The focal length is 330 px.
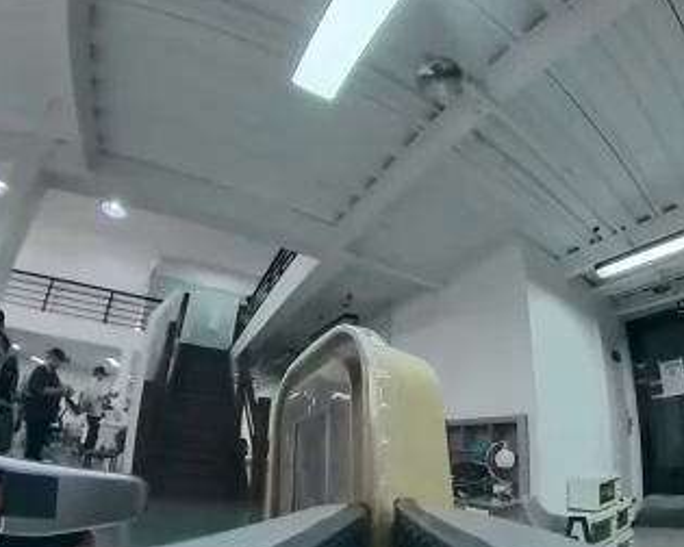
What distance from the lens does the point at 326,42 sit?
1241mm

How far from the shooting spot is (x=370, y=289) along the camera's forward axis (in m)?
4.047

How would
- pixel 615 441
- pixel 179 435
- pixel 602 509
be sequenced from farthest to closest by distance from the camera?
pixel 179 435
pixel 615 441
pixel 602 509

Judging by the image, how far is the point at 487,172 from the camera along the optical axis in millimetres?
2327

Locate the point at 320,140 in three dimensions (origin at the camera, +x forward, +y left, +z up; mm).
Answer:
(2238, 154, 904)

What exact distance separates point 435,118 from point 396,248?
1.456 meters

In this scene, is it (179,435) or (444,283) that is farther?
(179,435)

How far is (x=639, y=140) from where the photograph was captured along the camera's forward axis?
5.853ft

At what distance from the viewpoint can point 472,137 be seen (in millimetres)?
2089

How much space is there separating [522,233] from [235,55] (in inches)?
104.36

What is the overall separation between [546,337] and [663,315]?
273.7 centimetres

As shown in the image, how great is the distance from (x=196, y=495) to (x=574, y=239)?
556.2cm

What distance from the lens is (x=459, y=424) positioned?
8.683ft

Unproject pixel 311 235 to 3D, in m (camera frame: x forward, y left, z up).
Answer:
(3.021, 0.274, 0.344)

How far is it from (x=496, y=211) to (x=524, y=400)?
5.262 feet

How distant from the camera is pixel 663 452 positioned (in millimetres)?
2657

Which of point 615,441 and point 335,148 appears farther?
point 615,441

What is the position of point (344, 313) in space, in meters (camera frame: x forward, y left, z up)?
(4.683, -0.026, -0.568)

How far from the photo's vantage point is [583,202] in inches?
94.56

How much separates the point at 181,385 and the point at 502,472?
4599mm

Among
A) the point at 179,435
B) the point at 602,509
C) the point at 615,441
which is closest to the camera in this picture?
the point at 602,509

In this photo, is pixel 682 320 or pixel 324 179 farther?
pixel 682 320

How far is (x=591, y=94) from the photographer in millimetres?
1638
